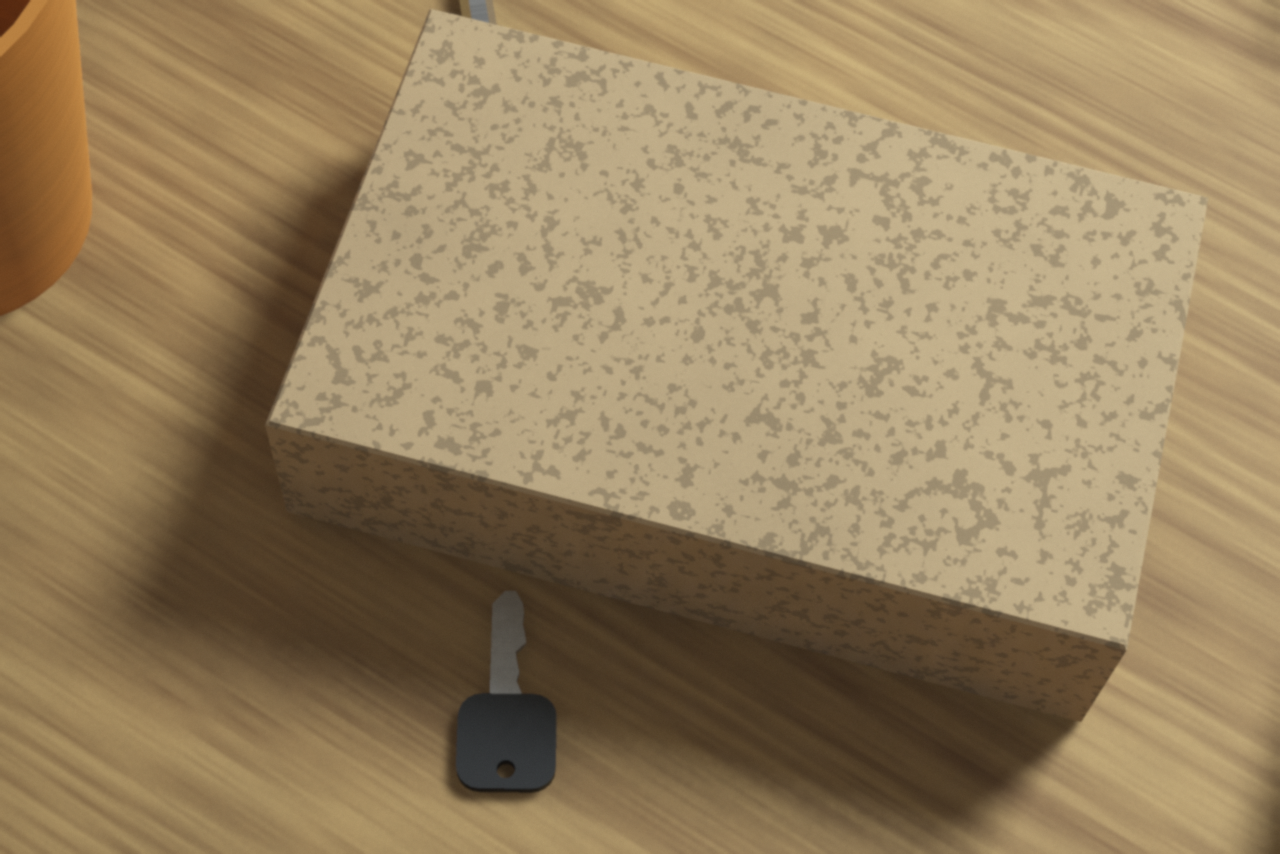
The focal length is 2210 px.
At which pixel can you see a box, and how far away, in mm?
(748, 363), 464 mm

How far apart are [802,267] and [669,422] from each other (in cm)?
4.8

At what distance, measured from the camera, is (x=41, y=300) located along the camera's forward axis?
0.514 metres

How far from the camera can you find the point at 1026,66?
21.87 inches

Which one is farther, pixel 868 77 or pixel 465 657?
pixel 868 77

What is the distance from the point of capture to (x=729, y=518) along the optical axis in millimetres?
447

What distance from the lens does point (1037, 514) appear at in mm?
450

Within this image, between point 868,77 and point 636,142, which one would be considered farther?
point 868,77

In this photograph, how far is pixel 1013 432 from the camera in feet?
1.505

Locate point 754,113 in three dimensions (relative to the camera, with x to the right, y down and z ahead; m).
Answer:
(0.025, -0.070, 0.493)

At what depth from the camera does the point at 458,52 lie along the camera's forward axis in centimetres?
49.7

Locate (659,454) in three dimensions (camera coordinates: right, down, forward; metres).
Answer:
(0.004, 0.006, 0.453)

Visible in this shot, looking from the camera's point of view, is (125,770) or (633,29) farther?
(633,29)

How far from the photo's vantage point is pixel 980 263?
0.477 metres

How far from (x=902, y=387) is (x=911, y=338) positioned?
0.040ft

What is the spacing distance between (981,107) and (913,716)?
162 millimetres

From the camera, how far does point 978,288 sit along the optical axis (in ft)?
1.556

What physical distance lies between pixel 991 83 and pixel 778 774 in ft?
0.621
